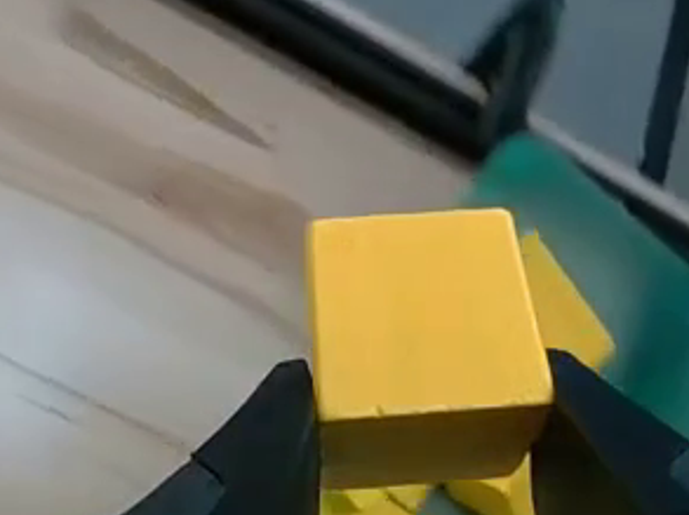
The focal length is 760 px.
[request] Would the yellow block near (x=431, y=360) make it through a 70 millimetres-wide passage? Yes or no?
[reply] Yes.
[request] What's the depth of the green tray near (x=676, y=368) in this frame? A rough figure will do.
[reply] 313 millimetres.
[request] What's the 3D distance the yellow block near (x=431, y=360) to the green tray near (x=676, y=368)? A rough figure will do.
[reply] 256 millimetres.
